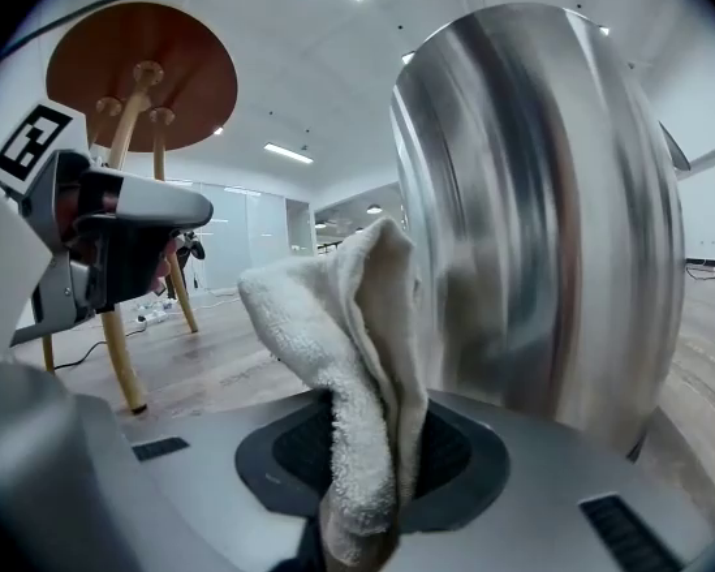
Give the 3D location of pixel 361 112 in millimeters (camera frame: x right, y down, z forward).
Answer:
(18, -3741, 3441)

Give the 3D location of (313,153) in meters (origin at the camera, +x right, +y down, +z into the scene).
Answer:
(-1.237, -3.566, 4.682)

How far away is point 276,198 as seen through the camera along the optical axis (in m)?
4.735

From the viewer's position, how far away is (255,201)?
4.286 meters

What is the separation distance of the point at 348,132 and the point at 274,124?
1.721 metres

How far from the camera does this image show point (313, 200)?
5.636m

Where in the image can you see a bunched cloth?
(350, 345)

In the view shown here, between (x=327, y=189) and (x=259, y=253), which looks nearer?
(x=259, y=253)

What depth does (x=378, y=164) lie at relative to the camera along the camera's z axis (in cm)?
443.6

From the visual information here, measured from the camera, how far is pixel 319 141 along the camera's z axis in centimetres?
427.5

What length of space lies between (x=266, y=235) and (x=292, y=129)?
2.560 metres

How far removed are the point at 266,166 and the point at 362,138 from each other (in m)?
2.521

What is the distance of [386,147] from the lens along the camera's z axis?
13.940ft

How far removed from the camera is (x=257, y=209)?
433.8cm

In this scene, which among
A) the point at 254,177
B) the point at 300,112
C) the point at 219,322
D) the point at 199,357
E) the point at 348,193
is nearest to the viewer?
the point at 199,357

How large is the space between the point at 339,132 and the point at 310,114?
2.860 feet

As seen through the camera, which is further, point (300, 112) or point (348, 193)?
point (348, 193)

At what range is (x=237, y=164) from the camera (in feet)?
12.356
